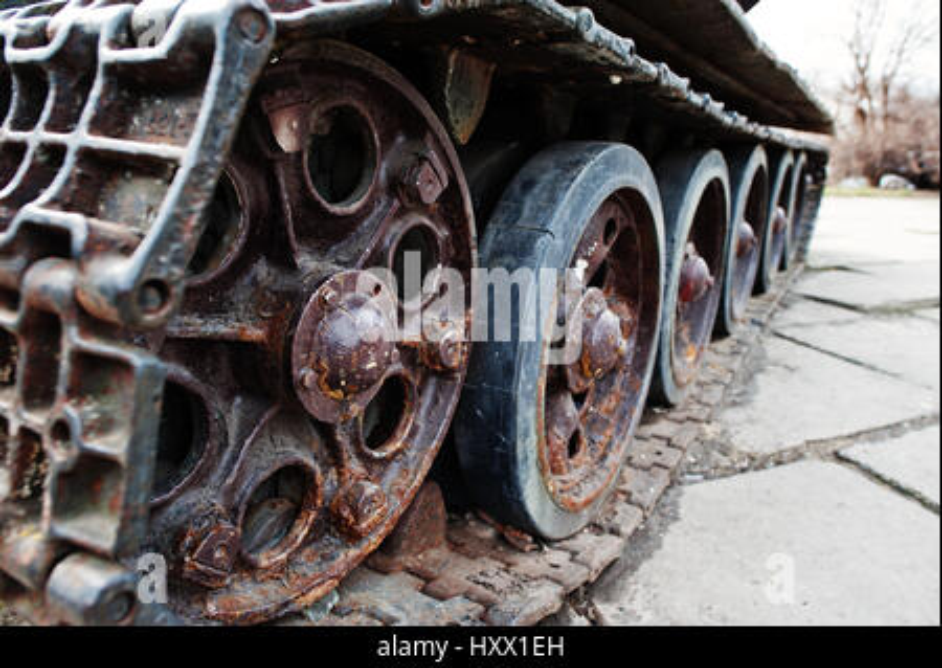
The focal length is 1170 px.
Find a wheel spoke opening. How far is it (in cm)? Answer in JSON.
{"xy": [178, 438], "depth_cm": 156.3}
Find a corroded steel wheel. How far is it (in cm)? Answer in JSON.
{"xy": [310, 340], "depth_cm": 153.5}
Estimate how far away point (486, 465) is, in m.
1.874
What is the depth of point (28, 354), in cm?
121.7
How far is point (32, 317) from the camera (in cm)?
121.1
